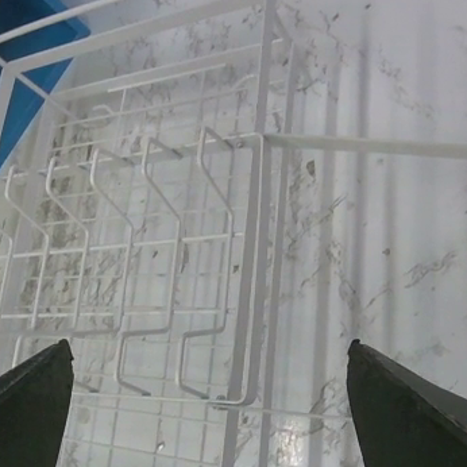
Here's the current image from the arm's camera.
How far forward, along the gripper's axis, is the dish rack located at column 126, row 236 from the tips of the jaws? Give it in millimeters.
Approximately 277 mm.
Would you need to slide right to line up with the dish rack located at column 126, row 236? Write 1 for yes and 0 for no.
0
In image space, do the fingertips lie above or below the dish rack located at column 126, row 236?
Below.
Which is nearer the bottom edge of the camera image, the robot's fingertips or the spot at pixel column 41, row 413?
The spot at pixel column 41, row 413.
